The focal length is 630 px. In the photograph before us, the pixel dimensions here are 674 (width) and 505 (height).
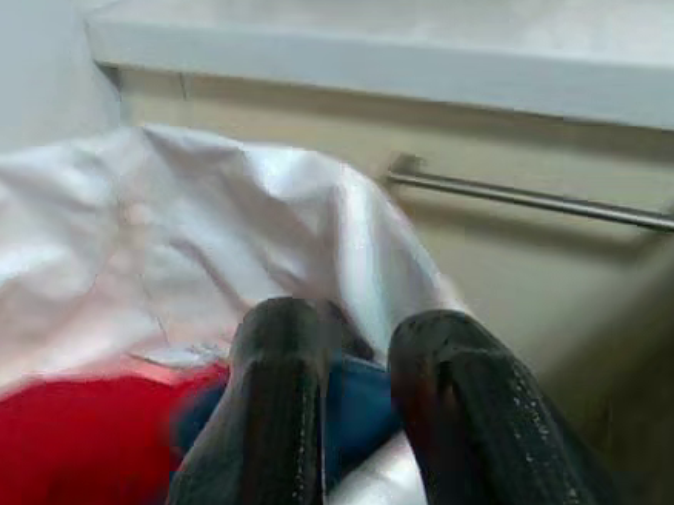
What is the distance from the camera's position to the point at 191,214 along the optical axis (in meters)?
0.429

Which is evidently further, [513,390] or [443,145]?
[443,145]

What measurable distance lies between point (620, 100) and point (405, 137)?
0.135 m

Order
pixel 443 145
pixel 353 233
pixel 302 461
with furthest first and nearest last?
pixel 443 145
pixel 353 233
pixel 302 461

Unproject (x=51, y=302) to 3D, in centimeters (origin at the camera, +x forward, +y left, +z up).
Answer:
(42.0, 19.8, -3.4)

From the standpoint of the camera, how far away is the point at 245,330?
0.288 ft

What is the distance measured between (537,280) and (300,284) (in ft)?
0.557

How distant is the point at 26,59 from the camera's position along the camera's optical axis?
41.8 centimetres

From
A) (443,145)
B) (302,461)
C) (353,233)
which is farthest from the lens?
(443,145)

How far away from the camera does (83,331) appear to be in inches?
17.61

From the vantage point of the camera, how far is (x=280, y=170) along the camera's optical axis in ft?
1.239

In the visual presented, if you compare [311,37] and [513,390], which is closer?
[513,390]

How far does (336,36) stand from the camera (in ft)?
1.338

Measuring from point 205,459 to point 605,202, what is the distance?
386mm

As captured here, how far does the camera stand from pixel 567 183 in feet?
1.323

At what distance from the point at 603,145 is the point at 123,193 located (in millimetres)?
302

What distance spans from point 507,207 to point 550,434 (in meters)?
0.378

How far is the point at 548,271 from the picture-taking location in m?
0.441

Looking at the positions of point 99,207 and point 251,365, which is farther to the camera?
point 99,207

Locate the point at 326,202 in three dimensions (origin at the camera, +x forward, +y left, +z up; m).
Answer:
(0.373, 0.007, 0.030)

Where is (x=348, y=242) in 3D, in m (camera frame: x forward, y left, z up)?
(0.335, -0.006, 0.005)

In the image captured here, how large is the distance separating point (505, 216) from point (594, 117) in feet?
0.292

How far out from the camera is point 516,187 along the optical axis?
1.370ft
